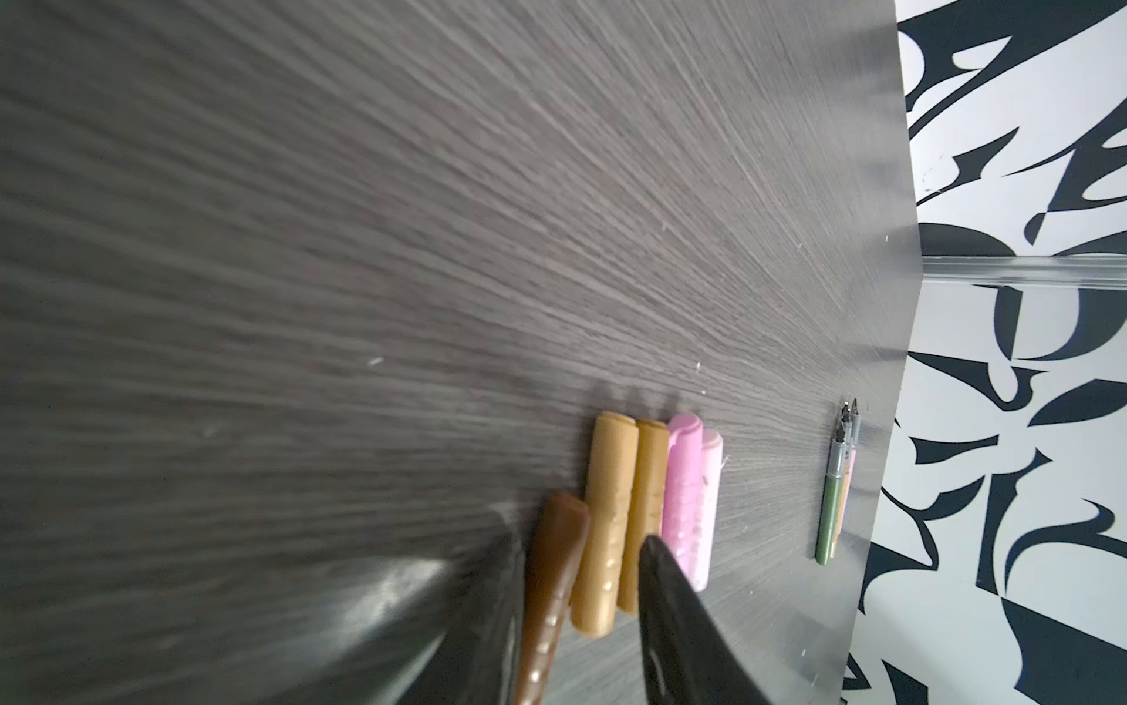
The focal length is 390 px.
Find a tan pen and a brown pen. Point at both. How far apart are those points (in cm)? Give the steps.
Tan pen: pixel (616, 432), depth ≈ 10.7 cm
Brown pen: pixel (565, 520), depth ≈ 9.8 cm
Offset across the image ≈ 2.3 cm
Depth offset = 10.7 - 9.8 = 0.9 cm
Distance = √(offset across the image² + depth offset²) = √(2.3² + 0.9²) = 2.5 cm
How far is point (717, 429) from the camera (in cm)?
17.5
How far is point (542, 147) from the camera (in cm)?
8.9
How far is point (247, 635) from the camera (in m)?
0.062
